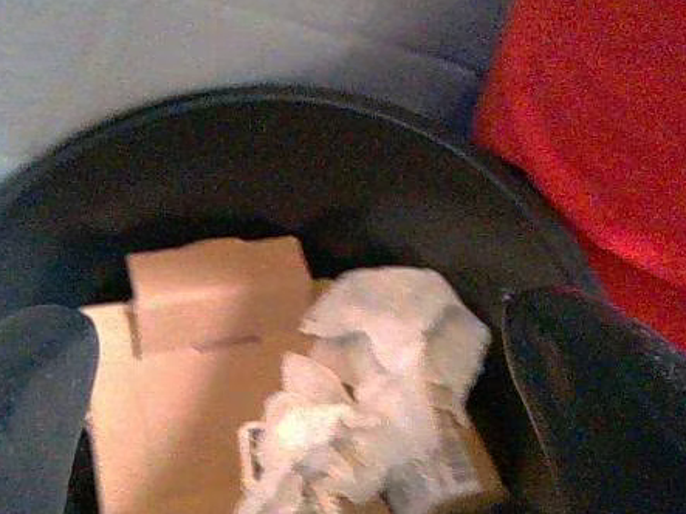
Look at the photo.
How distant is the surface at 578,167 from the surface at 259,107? Looks like 14cm.
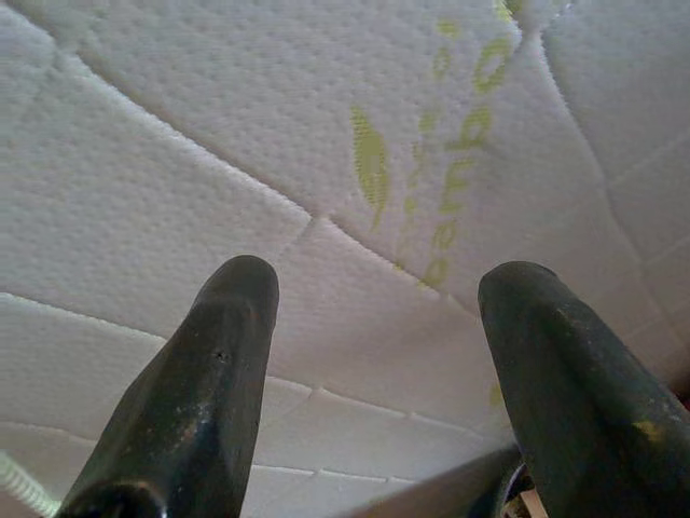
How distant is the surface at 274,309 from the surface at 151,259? Looks like 9cm.
